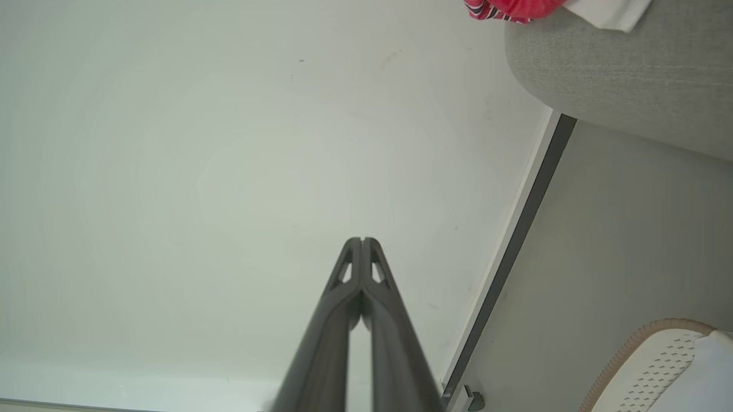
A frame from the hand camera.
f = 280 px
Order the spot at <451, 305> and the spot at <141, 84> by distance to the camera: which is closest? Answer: The spot at <141, 84>
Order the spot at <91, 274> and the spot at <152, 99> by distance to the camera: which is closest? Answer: The spot at <152, 99>
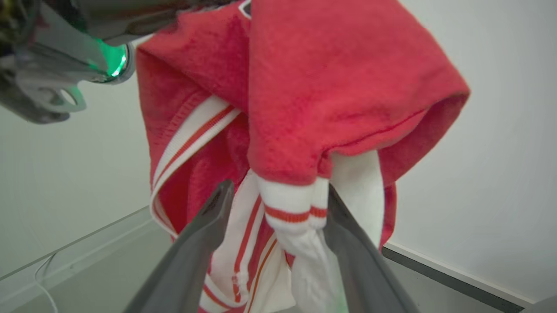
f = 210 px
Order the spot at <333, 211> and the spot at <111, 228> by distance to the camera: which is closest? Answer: The spot at <333, 211>
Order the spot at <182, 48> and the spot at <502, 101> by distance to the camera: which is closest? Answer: The spot at <182, 48>
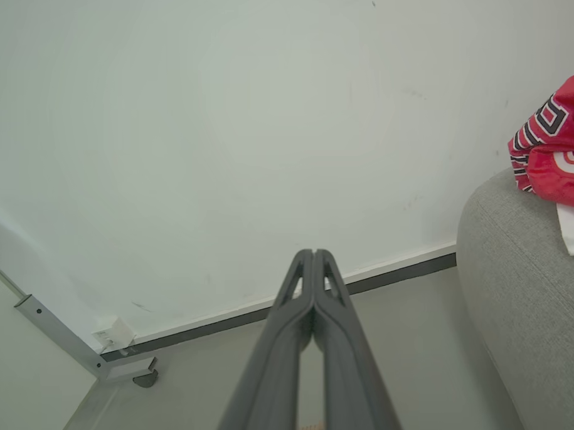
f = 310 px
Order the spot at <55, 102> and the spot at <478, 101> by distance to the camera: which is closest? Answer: The spot at <478, 101>
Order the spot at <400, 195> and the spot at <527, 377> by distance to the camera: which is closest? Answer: The spot at <527, 377>
